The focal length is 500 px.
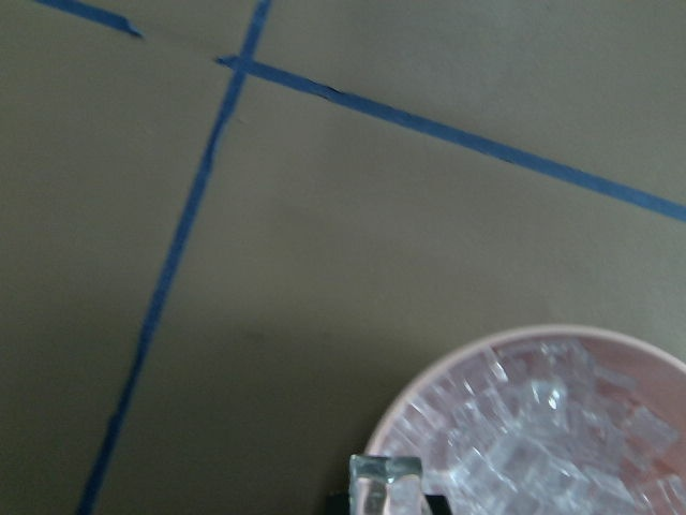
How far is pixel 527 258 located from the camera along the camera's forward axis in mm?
331

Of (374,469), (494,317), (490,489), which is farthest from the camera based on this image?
(494,317)

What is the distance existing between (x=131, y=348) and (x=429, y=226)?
0.220 m

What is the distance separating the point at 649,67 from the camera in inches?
13.07

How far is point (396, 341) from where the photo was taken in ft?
1.093

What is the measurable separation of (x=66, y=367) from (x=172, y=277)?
0.096 meters

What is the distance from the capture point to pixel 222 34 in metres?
0.344

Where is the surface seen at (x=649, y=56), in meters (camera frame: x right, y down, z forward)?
(0.205, -0.134, 0.332)

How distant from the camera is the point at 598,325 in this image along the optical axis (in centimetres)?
32.8

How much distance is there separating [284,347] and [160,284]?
96 millimetres

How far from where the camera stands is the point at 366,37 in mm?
340

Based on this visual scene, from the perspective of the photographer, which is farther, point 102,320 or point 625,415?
point 102,320

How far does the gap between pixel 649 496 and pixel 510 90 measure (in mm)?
261

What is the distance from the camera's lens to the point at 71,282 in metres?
0.343

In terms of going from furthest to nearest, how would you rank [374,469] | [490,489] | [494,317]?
[494,317], [490,489], [374,469]

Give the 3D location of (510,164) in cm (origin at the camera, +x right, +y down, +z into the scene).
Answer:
(11.2, -6.1, 33.4)

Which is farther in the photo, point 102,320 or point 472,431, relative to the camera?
point 102,320

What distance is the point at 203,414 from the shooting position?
337mm

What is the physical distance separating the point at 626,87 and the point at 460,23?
0.393 feet

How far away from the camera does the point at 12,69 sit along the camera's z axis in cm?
34.9

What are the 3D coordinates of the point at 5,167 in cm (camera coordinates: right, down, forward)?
(-23.8, -6.2, 34.7)

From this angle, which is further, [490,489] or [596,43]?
[596,43]

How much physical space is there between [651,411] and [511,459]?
8.6 cm
